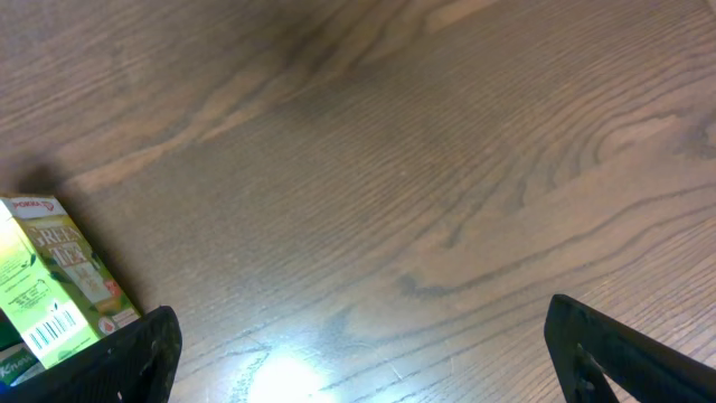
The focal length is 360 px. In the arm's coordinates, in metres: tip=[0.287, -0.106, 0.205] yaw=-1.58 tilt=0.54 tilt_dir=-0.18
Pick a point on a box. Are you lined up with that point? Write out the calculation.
Box: at (65, 303)
Going straight down, the gripper lands at: (330, 266)
Offset right in the image ≈ -0.175 m
Offset up in the image ≈ -0.020 m
Image right, in the arm's axes = (cos(yaw), sin(yaw)) = (cos(-1.58), sin(-1.58)) = (-0.009, -1.000)
Image up, in the arm's axes = (-sin(yaw), cos(yaw)) = (1.000, -0.009)
Move = offset right × image right + offset up × image up = -0.175 × (-0.009, -1.000) + (-0.020) × (1.000, -0.009) = (-0.018, 0.175) m
New position = tip + move = (0.287, -0.106) + (-0.018, 0.175) = (0.269, 0.069) m
Distance to move = √((-0.018)² + 0.175²) = 0.176 m
Lined up (within 0.02 m)? 0.176 ≥ 0.02, so no
